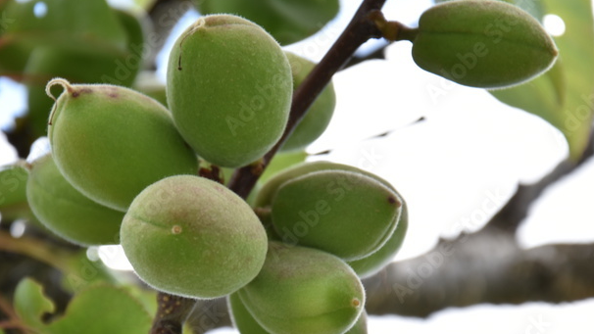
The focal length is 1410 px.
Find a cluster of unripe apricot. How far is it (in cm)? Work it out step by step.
Position in the image: (209, 220)
Edge pixels: (56, 79), (362, 300)
Span in the image = √((362 - 56)² + (300 - 79)²) = 377 px
True span ≈ 8.4 cm
Distance = focal length · true span / span in the image = 1410 · 8.4 / 377 = 31.4 cm
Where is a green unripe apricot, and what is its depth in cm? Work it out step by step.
Position in the image: (229, 90)
Edge pixels: (216, 14), (241, 165)
Span in the image = √((241 - 216)² + (165 - 14)²) = 153 px
True span ≈ 3.4 cm
Distance = focal length · true span / span in the image = 1410 · 3.4 / 153 = 31.3 cm
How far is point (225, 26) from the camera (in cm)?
31.2
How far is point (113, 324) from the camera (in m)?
0.385
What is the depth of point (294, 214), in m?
0.335
